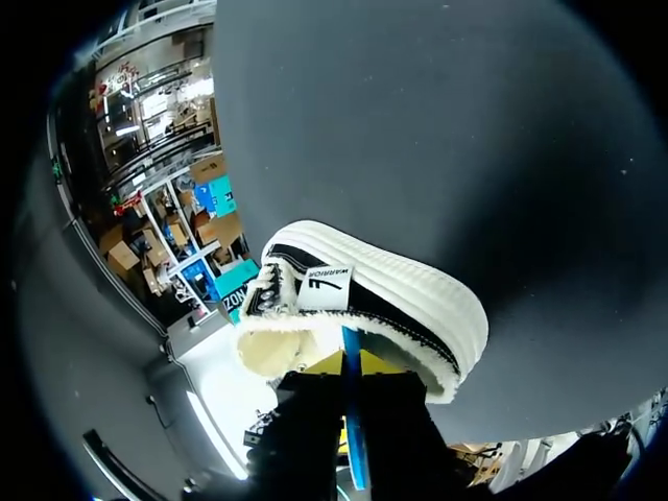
In this picture, how far from the camera is the shoe at (397, 293)? A rough figure will do.

12 cm

